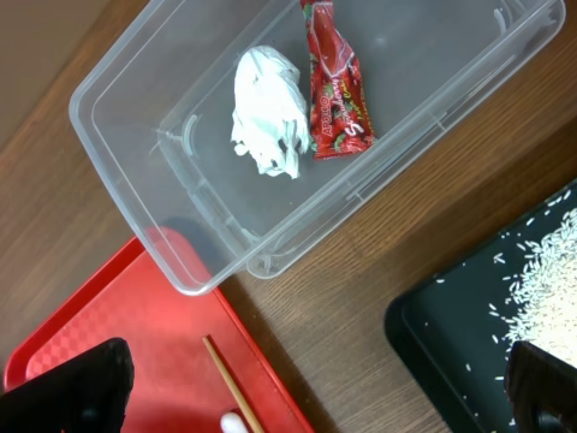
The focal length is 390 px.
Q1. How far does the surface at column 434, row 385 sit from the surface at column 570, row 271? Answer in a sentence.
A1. In the real scene, the surface at column 570, row 271 and the surface at column 434, row 385 are separated by 5.2 inches, point to point.

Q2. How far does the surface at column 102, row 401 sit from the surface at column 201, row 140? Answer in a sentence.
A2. In the real scene, the surface at column 201, row 140 and the surface at column 102, row 401 are separated by 12.4 inches, point to point.

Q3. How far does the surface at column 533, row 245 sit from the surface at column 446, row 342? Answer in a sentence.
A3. In the real scene, the surface at column 446, row 342 and the surface at column 533, row 245 are separated by 3.8 inches, point to point.

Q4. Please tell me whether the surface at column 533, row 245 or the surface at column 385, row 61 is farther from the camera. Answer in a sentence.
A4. Between the surface at column 533, row 245 and the surface at column 385, row 61, the greater distance from the camera belongs to the surface at column 385, row 61.

